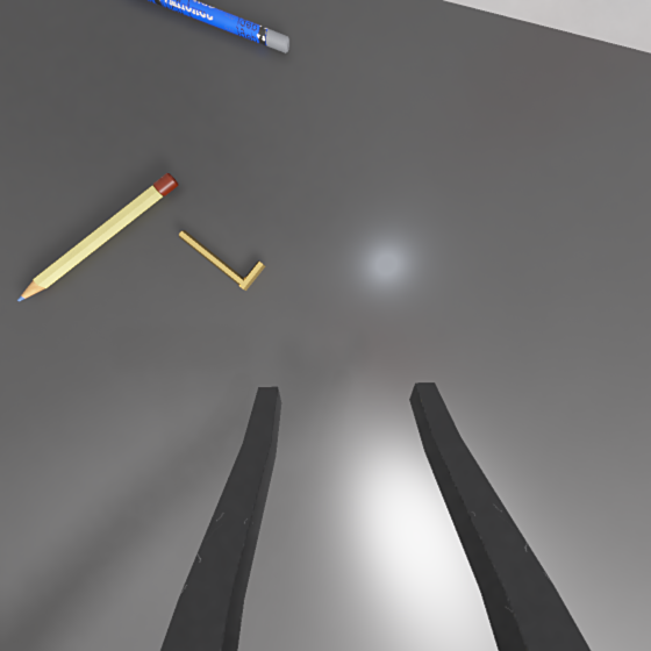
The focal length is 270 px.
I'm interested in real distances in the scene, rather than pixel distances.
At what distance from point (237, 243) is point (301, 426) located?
14.6cm

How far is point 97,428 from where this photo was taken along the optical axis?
20.2 cm

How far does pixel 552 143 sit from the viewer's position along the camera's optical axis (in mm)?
200

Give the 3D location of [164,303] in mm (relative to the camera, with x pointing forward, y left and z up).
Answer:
(196, 117, 16)

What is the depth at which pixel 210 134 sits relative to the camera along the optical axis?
7.32 inches

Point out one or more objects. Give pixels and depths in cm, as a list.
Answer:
- pencil (101, 235): 18.1 cm
- pen (228, 22): 17.3 cm
- hex key (221, 264): 19.0 cm

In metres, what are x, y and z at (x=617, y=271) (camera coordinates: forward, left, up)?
(0.213, -0.231, 0.043)

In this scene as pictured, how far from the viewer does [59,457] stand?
0.203 m

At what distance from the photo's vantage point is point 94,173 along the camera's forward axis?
18.4 centimetres

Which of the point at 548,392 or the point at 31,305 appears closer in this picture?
the point at 31,305

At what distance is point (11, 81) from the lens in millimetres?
176

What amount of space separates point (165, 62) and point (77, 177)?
97 millimetres

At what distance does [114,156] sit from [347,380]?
0.743 ft

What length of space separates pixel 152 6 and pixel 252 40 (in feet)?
0.220

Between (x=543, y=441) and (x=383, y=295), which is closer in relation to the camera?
(x=383, y=295)

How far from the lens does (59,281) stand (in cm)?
19.0

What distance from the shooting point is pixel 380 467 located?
219 mm
